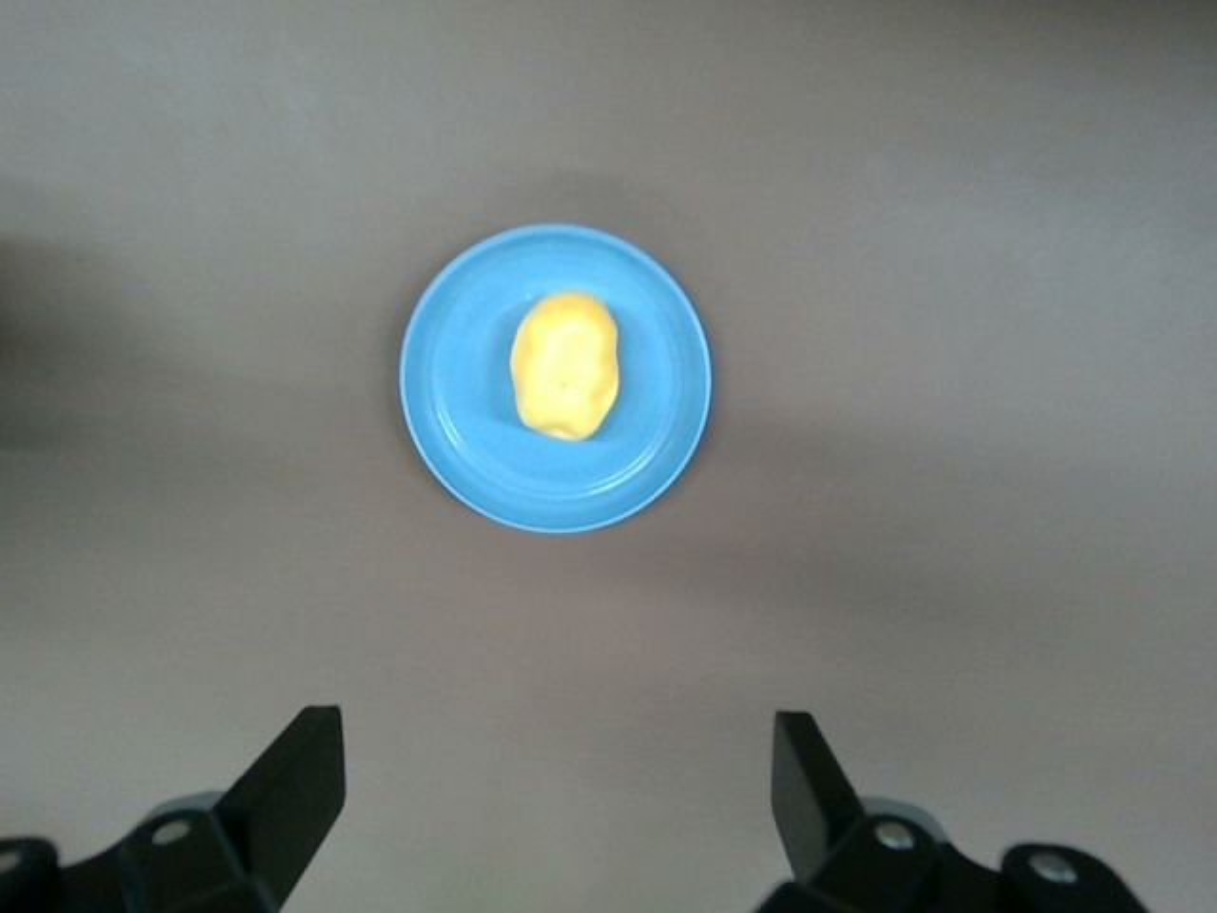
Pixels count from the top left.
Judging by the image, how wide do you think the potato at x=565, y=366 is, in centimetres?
About 6.6 centimetres across.
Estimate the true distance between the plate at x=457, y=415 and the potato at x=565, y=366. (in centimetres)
It's about 9.5 centimetres.
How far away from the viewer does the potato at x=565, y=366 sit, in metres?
Depth: 0.438 metres.
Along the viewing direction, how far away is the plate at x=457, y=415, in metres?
About 0.489 metres from the camera.
